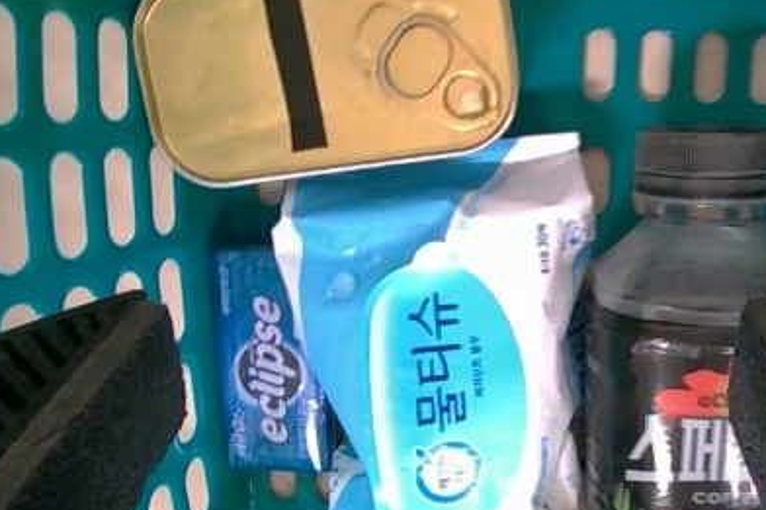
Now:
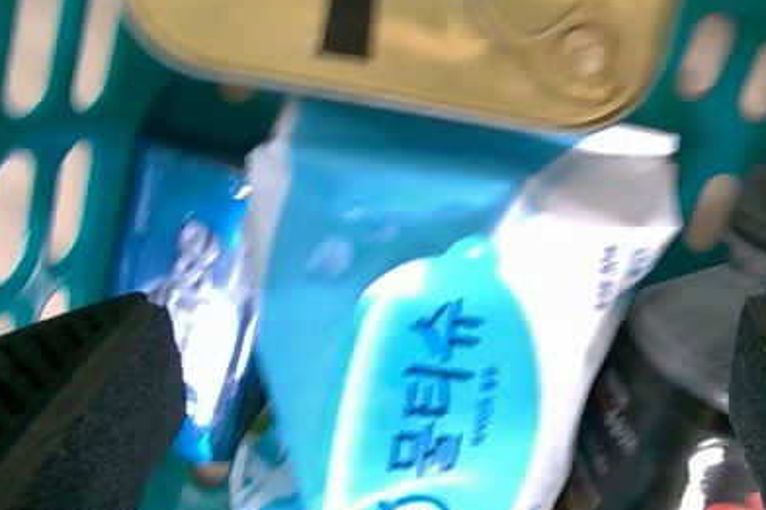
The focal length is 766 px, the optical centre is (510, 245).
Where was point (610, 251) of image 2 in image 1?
[541, 228]
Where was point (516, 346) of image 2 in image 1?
[488, 316]
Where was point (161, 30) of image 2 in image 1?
[189, 169]
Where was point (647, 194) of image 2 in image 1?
[563, 179]
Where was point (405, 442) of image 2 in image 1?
[424, 404]
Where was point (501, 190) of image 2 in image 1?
[444, 207]
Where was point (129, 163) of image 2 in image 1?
[208, 267]
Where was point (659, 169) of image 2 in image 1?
[573, 158]
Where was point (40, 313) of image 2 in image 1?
hidden
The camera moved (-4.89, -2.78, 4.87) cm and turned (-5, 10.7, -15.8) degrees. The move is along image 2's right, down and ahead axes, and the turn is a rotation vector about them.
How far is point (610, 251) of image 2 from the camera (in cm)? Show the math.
Same point in image 1: (541, 228)
Lens distortion: small
Corrected for the turn = (541, 228) rotated by (5, -10.7, 15.8) degrees = (411, 150)
Shift in x = 411 − 610 = -199 px
Pixels from centre = 411 − 510 = -99 px
Depth = (focal length × move right − pixels from centre × move ahead) / shift = (766 × (-4.89) − (-99) × 4.87) / (-199) = (-3745.74 − (-482.13)) / (-199) = -3263.61 / (-199) = 16.4 cm
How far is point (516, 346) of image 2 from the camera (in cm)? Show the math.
Same point in image 1: (488, 316)
Lens distortion: small
Corrected for the turn = (488, 316) rotated by (5, -10.7, 15.8) degrees = (335, 222)
Shift in x = 335 − 516 = -181 px
Pixels from centre = 335 − 510 = -175 px
Depth = (focal length × move right − pixels from centre × move ahead) / shift = (766 × (-4.89) − (-175) × 4.87) / (-181) = (-3745.74 − (-852.25)) / (-181) = -2893.49 / (-181) = 16.0 cm
